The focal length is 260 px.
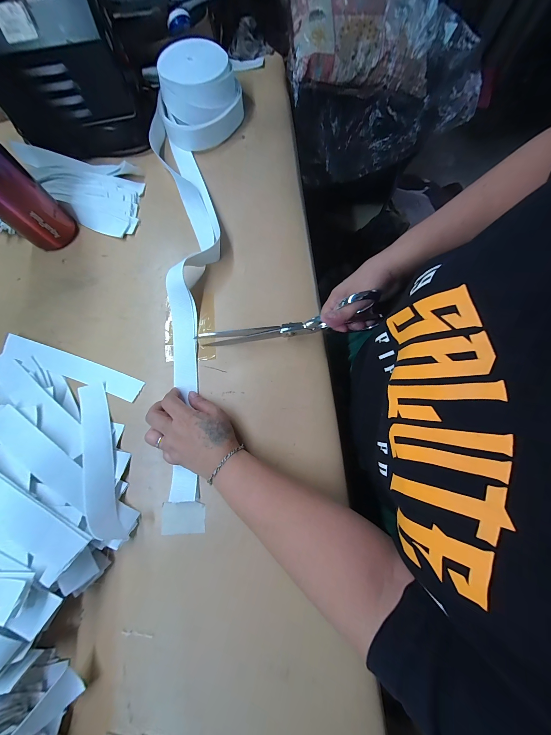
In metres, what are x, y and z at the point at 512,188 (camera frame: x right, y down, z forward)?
(0.220, -0.166, 0.237)

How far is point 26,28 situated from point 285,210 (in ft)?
1.258

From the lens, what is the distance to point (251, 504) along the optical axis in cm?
24.9

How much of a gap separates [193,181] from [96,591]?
0.586 meters

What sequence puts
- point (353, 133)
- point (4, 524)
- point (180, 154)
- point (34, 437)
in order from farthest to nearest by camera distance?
point (353, 133)
point (180, 154)
point (34, 437)
point (4, 524)

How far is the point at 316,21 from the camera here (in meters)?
0.451

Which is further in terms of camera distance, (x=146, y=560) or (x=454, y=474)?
(x=146, y=560)

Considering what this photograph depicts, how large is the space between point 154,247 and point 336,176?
476 mm

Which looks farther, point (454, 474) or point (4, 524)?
point (4, 524)

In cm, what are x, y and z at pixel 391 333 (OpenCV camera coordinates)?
(10.9, -3.2, 24.0)

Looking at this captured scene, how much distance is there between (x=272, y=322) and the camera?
0.397 metres

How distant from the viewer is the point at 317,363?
0.352m

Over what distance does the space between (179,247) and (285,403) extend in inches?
11.91

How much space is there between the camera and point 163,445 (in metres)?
0.307

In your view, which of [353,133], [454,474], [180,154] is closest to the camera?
[454,474]

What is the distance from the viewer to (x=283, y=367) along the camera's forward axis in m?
0.350

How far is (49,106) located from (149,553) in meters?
0.644

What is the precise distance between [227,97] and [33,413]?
55.6cm

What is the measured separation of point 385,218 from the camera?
74.3 cm

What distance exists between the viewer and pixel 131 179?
431 millimetres

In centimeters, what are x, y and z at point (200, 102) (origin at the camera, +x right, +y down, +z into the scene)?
(-12.1, -42.6, 41.2)

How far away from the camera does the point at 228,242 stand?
0.405 metres

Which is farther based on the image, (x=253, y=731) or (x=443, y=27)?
(x=443, y=27)
